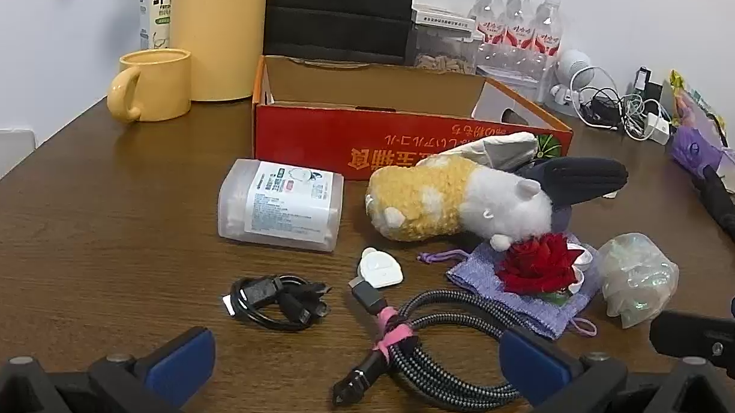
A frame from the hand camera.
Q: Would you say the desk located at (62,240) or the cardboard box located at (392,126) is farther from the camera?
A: cardboard box
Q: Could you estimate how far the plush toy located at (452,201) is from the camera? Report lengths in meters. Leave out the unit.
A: 0.314
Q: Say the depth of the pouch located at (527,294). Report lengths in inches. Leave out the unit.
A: 11.2
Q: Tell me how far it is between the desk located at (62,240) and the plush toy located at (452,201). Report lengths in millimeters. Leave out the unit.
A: 293
